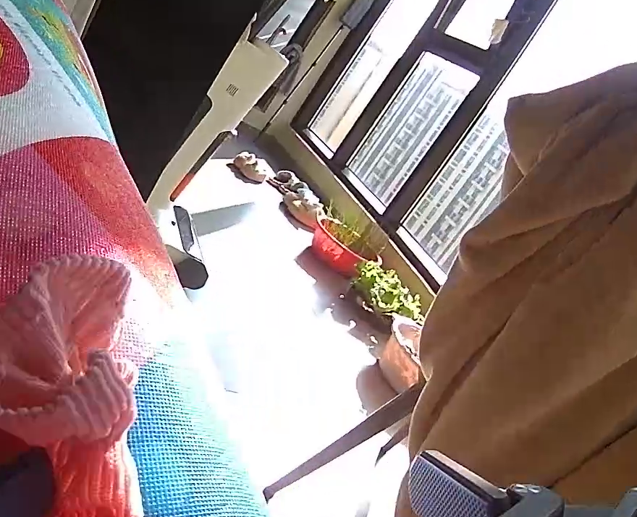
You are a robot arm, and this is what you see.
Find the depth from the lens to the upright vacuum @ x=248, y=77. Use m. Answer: 1.187 metres, roughly.
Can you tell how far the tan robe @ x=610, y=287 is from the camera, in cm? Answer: Its depth is about 49.4 centimetres.
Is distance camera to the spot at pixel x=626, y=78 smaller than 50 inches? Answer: Yes.
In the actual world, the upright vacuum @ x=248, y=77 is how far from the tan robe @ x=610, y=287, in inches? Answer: 36.8 inches
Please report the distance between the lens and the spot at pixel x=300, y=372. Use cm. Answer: That's 145.5 centimetres.
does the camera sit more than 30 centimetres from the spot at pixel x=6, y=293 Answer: No.
